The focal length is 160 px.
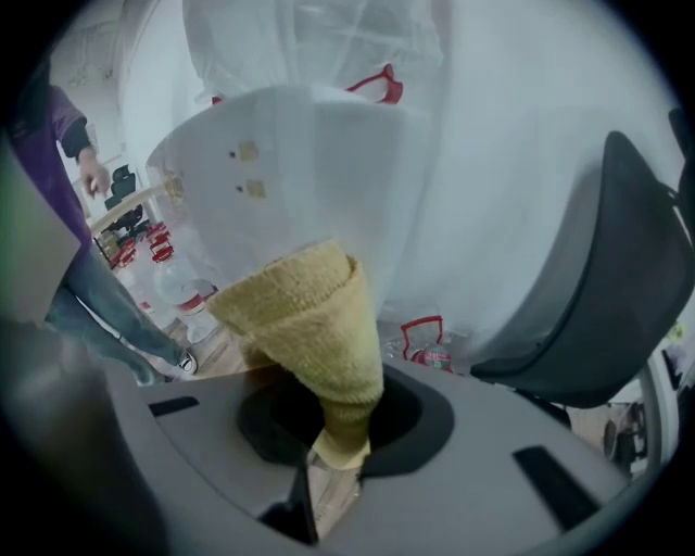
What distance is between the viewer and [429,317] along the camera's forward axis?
30.5 cm

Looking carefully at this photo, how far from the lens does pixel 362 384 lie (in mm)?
68

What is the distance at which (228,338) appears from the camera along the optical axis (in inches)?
29.25

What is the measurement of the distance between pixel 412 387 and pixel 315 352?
47 mm

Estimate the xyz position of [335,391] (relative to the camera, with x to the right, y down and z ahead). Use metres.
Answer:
(-0.007, 0.053, 0.067)

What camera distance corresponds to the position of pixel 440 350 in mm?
267

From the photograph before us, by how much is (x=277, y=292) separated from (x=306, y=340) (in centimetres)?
2.1

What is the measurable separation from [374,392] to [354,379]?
0.054 ft

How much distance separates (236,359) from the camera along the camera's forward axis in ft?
2.201

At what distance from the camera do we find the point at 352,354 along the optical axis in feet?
0.211

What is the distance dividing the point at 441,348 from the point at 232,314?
1.072 ft

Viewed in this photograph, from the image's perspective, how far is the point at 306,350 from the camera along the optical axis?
0.061 m

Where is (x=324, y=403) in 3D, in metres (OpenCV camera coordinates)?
(-0.013, 0.065, 0.072)

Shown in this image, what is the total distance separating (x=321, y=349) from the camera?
2.41 inches

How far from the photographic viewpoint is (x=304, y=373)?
2.51 inches

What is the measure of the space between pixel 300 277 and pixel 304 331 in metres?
0.021

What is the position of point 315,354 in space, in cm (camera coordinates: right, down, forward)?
(-1.4, 3.1, 6.2)
